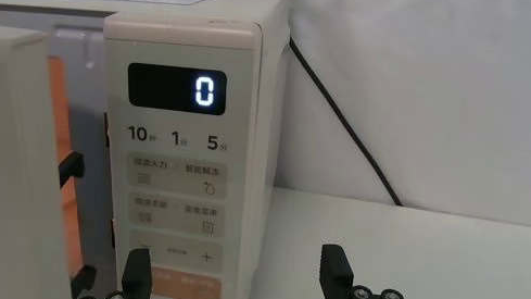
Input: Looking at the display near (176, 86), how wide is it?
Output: 0.9 inches
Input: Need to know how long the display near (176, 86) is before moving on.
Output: 2.0 inches
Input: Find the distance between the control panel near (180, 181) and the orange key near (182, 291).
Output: 3.1 inches
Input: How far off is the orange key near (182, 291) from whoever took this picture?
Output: 10.5 inches
